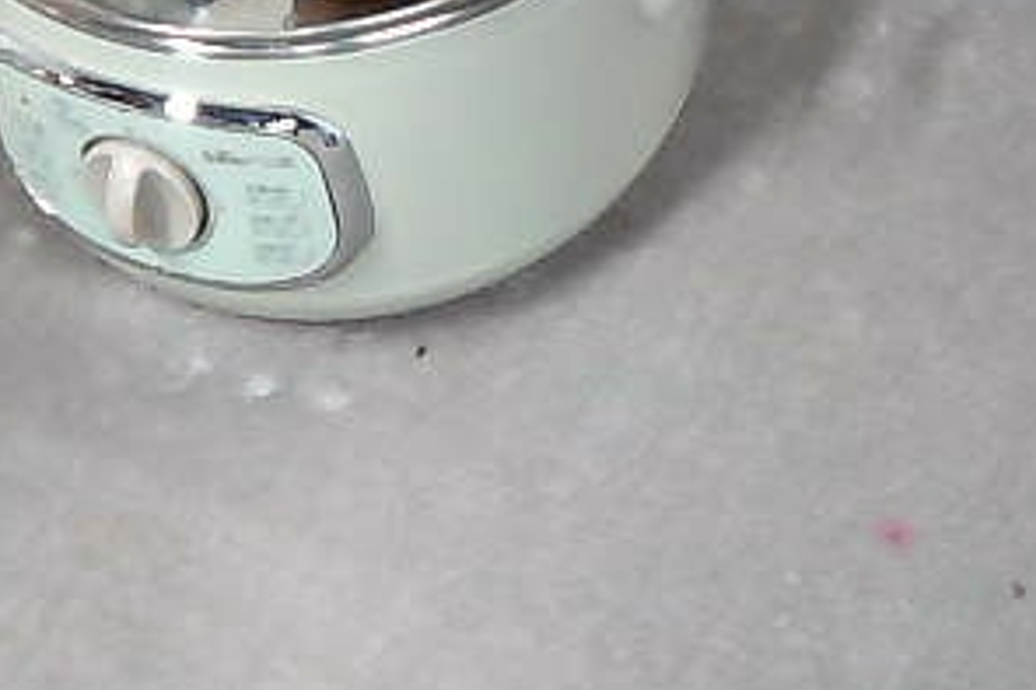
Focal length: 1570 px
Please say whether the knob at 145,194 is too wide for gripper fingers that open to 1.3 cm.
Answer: yes
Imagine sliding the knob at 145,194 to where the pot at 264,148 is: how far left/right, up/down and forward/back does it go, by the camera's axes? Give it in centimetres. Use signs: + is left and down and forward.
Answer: (-3.4, -0.9, -1.8)
